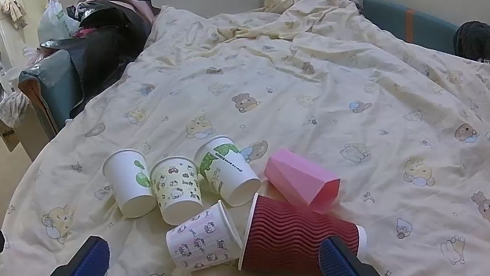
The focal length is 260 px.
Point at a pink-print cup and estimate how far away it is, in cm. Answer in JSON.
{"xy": [202, 242], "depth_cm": 25.5}
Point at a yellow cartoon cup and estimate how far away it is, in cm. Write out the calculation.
Pixel: (177, 189)
Opposite edges: (156, 196), (198, 182)
Size in the image = √((198 - 156)² + (196 - 182)²) = 44 px
Real size ≈ 5.8 cm
Distance from the camera = focal length × real size / size in the image = 260 × 5.8 / 44 = 34.3 cm
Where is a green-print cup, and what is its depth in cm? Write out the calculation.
Pixel: (226, 170)
Opposite edges: (206, 143), (247, 201)
Size in the image = √((247 - 206)² + (201 - 143)²) = 71 px
Real size ≈ 9.9 cm
Distance from the camera = focal length × real size / size in the image = 260 × 9.9 / 71 = 36.3 cm
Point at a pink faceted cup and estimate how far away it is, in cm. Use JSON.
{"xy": [301, 186], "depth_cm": 30.4}
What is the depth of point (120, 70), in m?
0.943
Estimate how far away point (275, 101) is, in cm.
53.2
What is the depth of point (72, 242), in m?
0.336
